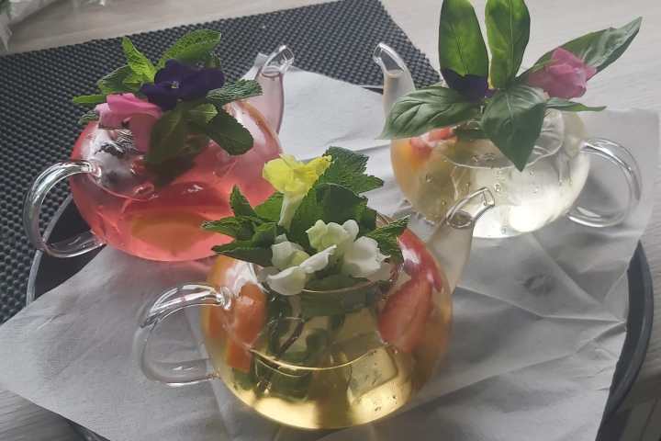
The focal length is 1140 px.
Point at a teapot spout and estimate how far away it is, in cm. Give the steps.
Location: (458, 233)
Edge pixels: (448, 283), (480, 188)
Size in the image = √((480 - 448)² + (283 - 188)²) = 100 px
True size ≈ 5.9 cm
Depth = focal length · true size / size in the image = 1140 · 5.9 / 100 = 67.3 cm
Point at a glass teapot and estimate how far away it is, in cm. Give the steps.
Location: (316, 333)
Edge pixels: (142, 368), (451, 302)
Size in the image = √((451 - 142)² + (368 - 302)²) = 316 px
True size ≈ 17.0 cm
Depth = focal length · true size / size in the image = 1140 · 17.0 / 316 = 61.3 cm
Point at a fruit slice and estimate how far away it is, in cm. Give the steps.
Location: (245, 326)
Edge pixels: (236, 368), (254, 284)
Size in the image = √((254 - 236)² + (368 - 284)²) = 86 px
True size ≈ 4.7 cm
Depth = focal length · true size / size in the image = 1140 · 4.7 / 86 = 62.3 cm
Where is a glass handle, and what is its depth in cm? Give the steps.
Location: (37, 204)
Edge pixels: (56, 163), (57, 256)
Size in the image = √((57 - 56)² + (256 - 163)²) = 93 px
True size ≈ 5.7 cm
Depth = focal length · true size / size in the image = 1140 · 5.7 / 93 = 69.9 cm
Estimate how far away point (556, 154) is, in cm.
71.1
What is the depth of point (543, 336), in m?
0.69
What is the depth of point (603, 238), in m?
0.74
